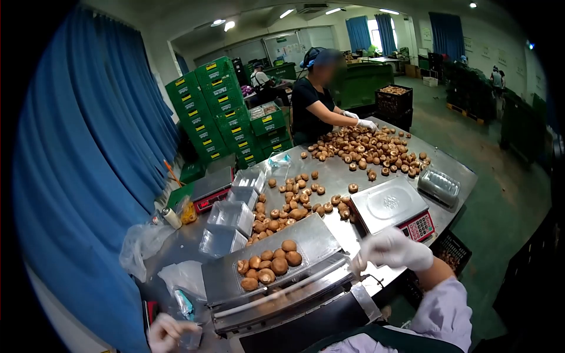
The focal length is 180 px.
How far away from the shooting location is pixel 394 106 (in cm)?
167.3

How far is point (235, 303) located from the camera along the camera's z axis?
45.0 centimetres

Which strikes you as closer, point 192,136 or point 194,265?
point 194,265

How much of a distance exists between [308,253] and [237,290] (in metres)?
0.27

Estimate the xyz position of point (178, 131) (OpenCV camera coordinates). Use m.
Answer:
(-1.802, -0.807, 2.475)

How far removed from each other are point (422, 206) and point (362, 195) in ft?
0.90

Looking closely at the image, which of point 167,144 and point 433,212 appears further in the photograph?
point 167,144

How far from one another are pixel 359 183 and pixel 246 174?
65.3 centimetres

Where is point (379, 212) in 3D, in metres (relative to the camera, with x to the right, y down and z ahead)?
(0.355, 0.124, 0.641)

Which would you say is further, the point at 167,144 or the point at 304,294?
the point at 167,144

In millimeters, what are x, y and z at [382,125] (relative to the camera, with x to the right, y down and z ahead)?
(786, -469, 1324)

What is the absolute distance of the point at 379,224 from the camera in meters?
0.60

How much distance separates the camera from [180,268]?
666mm

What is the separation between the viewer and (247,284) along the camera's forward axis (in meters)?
0.46

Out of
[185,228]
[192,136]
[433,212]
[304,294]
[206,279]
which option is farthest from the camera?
[192,136]

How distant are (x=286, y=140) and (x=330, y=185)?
4.450 feet

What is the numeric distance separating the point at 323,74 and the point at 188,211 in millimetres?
1296

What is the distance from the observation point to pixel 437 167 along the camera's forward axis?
32.09 inches

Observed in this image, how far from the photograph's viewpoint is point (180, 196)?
62.24 inches

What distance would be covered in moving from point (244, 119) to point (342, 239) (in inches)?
65.66

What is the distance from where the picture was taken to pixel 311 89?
1.10 metres

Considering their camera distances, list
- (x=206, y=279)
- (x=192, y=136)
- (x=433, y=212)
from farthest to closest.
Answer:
(x=192, y=136)
(x=433, y=212)
(x=206, y=279)

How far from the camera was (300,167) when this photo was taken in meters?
1.14
